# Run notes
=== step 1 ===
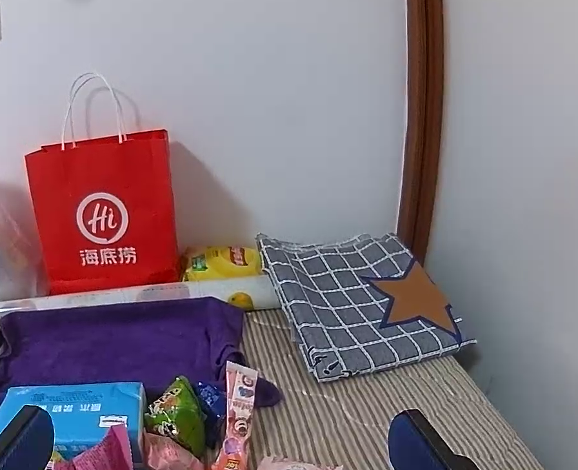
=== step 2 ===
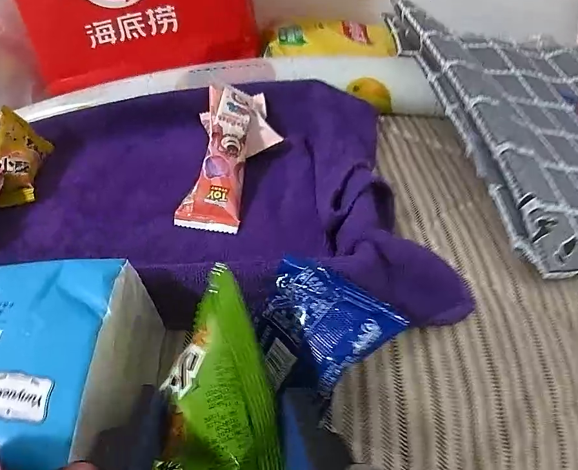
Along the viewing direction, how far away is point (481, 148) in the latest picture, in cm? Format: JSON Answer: {"result_cm": 24.4}
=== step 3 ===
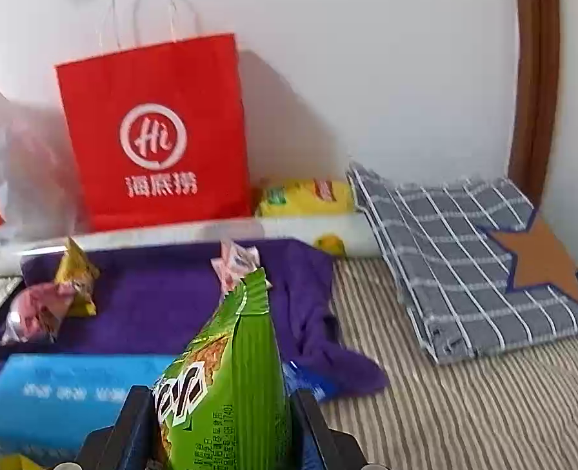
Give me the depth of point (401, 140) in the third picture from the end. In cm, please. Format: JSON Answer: {"result_cm": 75.7}
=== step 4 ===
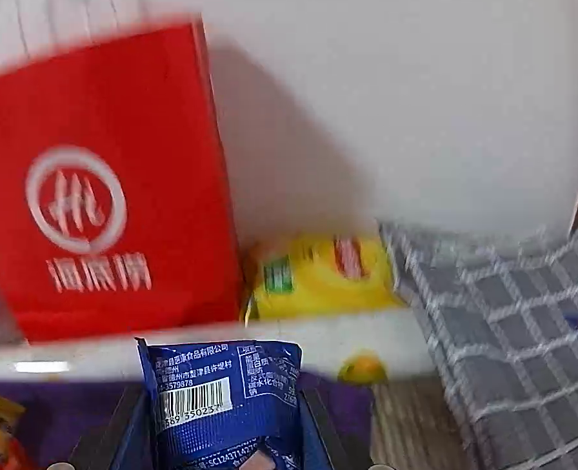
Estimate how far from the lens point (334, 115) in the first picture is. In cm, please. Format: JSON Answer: {"result_cm": 70.9}
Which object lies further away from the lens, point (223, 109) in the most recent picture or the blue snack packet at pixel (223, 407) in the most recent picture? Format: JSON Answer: {"result": "point (223, 109) in the most recent picture"}
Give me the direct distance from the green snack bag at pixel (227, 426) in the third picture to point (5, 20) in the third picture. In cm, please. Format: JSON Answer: {"result_cm": 66.2}
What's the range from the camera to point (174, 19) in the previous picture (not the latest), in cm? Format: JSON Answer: {"result_cm": 48.4}
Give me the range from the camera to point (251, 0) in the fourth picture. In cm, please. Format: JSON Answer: {"result_cm": 30.3}
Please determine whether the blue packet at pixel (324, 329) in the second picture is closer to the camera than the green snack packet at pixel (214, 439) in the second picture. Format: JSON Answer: {"result": false}
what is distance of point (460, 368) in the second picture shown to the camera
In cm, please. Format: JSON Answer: {"result_cm": 16.0}
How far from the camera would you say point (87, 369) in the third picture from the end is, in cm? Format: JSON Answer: {"result_cm": 10.1}
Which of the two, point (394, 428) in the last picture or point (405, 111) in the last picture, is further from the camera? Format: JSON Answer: {"result": "point (405, 111) in the last picture"}
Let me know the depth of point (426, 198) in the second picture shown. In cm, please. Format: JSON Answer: {"result_cm": 25.0}
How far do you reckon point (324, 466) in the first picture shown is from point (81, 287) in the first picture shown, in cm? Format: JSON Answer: {"result_cm": 48.0}
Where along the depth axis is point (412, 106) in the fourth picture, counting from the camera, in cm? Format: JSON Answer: {"result_cm": 36.6}
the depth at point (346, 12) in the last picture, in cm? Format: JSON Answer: {"result_cm": 31.6}
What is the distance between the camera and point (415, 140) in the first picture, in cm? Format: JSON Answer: {"result_cm": 72.6}
